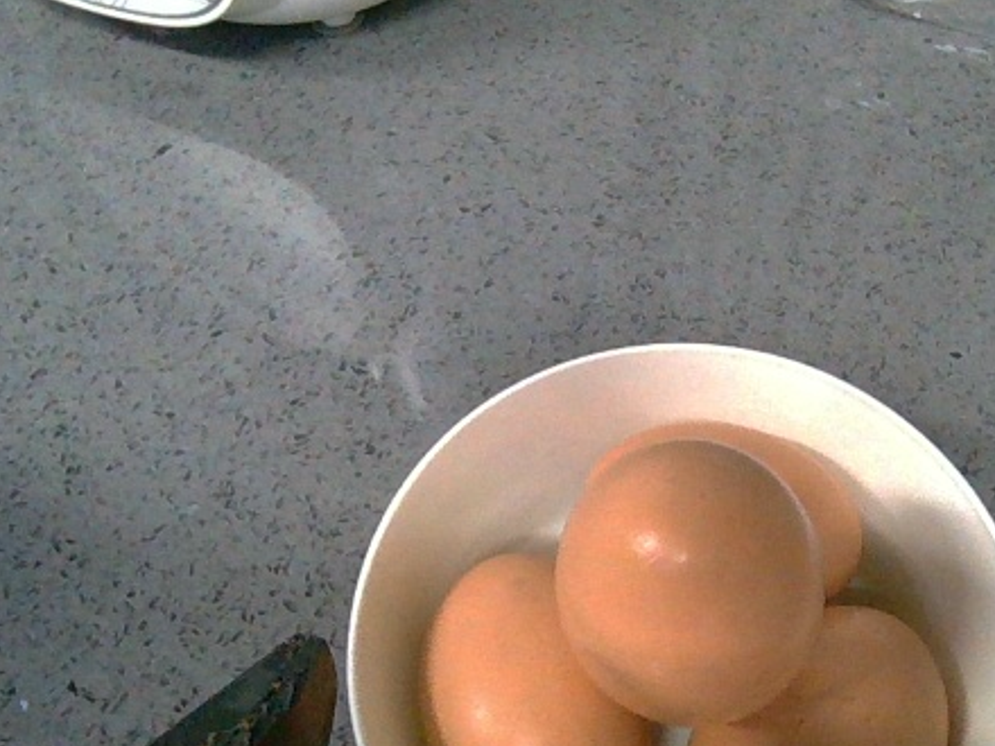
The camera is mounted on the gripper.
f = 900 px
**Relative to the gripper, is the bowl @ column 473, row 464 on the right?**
No

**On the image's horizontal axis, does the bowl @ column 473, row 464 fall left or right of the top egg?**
Left

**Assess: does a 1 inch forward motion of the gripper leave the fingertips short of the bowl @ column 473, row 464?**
Yes

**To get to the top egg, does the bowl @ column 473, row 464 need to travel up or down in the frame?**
Down

